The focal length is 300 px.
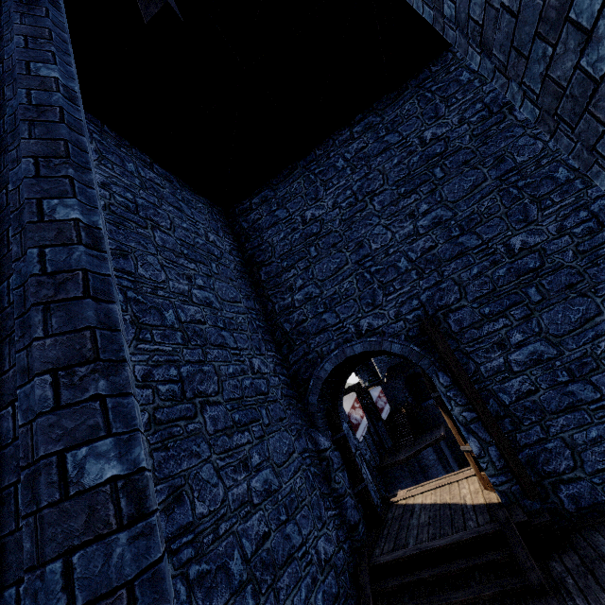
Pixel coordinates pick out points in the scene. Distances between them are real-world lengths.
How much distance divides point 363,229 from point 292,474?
5722mm

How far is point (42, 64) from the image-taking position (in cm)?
243

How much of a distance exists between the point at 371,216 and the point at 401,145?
199 cm

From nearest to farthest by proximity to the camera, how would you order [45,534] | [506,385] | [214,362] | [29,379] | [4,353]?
[45,534]
[29,379]
[4,353]
[214,362]
[506,385]

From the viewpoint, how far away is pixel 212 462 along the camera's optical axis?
4164 millimetres

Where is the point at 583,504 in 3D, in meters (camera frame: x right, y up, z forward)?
(4.70, -3.38, 5.06)

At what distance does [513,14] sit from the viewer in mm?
2045

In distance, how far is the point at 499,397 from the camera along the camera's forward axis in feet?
19.1

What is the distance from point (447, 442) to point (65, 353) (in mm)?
38468

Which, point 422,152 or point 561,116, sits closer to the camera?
point 561,116

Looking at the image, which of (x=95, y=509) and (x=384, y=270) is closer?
(x=95, y=509)

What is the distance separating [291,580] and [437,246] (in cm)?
666

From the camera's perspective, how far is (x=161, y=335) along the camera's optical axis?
454cm

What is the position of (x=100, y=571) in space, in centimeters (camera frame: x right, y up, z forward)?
(-78, -103, 116)

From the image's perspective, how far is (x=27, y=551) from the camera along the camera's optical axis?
3.92 feet

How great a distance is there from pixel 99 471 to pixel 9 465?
488 millimetres

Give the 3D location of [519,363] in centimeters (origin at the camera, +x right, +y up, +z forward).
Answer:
(416, -117, 580)

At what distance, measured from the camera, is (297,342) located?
7828 millimetres

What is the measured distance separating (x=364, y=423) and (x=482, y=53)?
1901cm

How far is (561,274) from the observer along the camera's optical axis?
5.82 meters

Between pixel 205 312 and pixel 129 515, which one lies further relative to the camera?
pixel 205 312

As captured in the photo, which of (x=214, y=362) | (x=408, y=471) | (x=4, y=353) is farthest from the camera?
(x=408, y=471)

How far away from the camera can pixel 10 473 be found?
1386 mm
